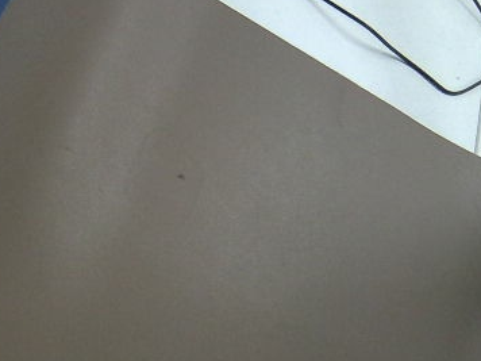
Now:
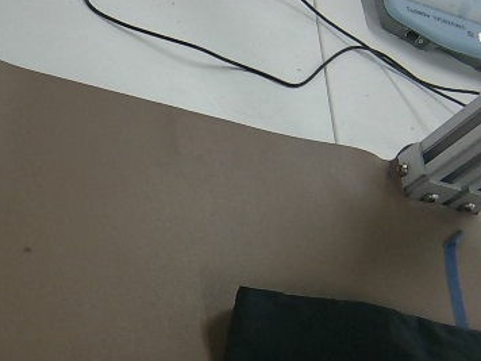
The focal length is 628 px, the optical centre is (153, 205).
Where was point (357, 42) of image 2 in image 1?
out of view
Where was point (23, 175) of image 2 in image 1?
[193, 104]
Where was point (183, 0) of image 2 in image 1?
out of view
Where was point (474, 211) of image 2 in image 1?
out of view
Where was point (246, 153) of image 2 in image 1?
[405, 146]
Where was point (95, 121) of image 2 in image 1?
[271, 71]
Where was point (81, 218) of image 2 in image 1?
[236, 162]
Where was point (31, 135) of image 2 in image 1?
[209, 68]
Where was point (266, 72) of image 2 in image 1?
[425, 70]
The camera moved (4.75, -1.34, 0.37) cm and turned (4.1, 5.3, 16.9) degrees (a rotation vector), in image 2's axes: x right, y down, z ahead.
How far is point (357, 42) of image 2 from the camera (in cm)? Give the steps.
Match in image 1: out of view, so can't triangulate
Depth ≈ 68.0 cm
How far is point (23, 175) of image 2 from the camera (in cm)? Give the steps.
Match in image 1: (193, 104)
Lens distortion: small
Corrected for the turn = (193, 104) rotated by (-4.1, -5.3, -16.9) degrees = (111, 150)
Disparity in x = 111 − 23 = 88 px
Pixels from centre = 111 − 153 = -42 px
Depth = (focal length × move right − pixels from centre × move ahead) / disparity = (628 × 4.75 − (-42) × 0.37) / 88 = (2983 − (-15.54)) / 88 = 2998.54 / 88 = 34.1 cm
